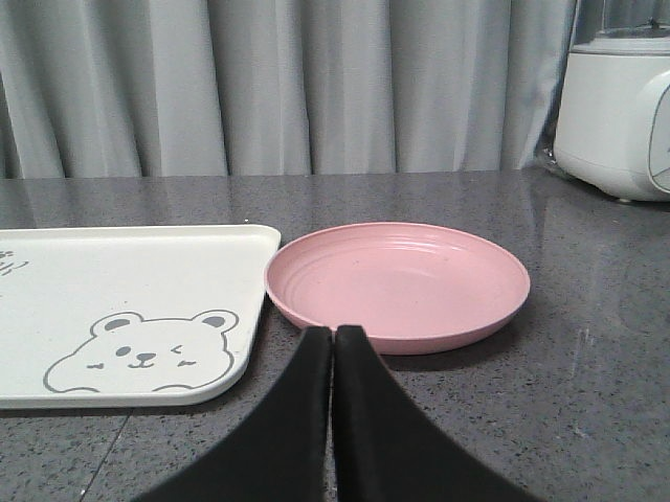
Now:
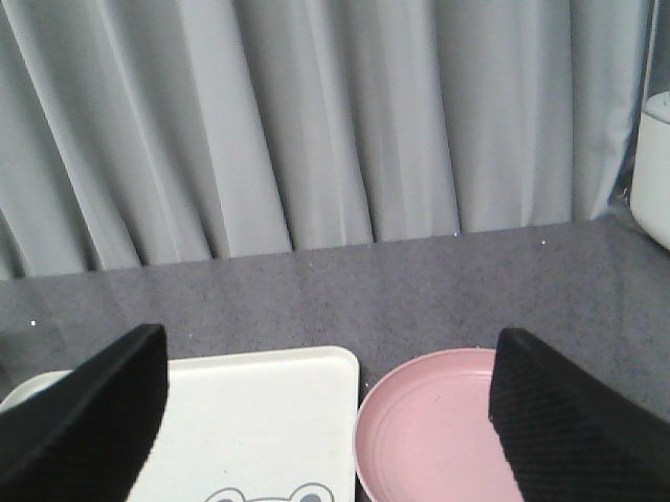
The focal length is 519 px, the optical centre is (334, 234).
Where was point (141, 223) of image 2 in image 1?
[70, 132]
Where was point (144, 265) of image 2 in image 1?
[68, 177]
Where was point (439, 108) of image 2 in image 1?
[385, 36]
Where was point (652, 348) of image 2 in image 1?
[563, 241]
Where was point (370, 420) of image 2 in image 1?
[284, 266]
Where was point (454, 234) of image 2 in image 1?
[390, 173]
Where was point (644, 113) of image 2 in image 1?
[570, 53]
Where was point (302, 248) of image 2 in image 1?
[238, 174]
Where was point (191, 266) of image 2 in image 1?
[118, 179]
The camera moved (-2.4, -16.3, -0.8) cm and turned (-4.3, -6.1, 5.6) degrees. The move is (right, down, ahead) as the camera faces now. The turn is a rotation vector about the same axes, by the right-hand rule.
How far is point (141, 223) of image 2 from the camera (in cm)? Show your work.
In image 1: (70, 132)
Lens distortion: small
Without the rotation = (70, 132) rotated by (4.3, 6.1, -5.6) degrees = (123, 120)
Disparity in y = 120 - 223 = -103 px
Pixels from centre = 120 - 234 = -114 px
Depth = (focal length * move down - pixels from centre * move ahead) / disparity = (519 * (-16.3) - (-114) * (-0.8)) / (-103) = (-8459.7 - 91.2) / (-103) = -8550.9 / (-103) = 83.0 cm
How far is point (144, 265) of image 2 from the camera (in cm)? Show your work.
In image 1: (68, 177)
Lens distortion: small
Without the rotation = (68, 177) rotated by (4.3, 6.1, -5.6) degrees = (126, 164)
Disparity in y = 164 - 265 = -101 px
Pixels from centre = 164 - 234 = -70 px
Depth = (focal length * move down - pixels from centre * move ahead) / disparity = (519 * (-16.3) - (-70) * (-0.8)) / (-101) = (-8459.7 - 56) / (-101) = -8515.7 / (-101) = 84.3 cm
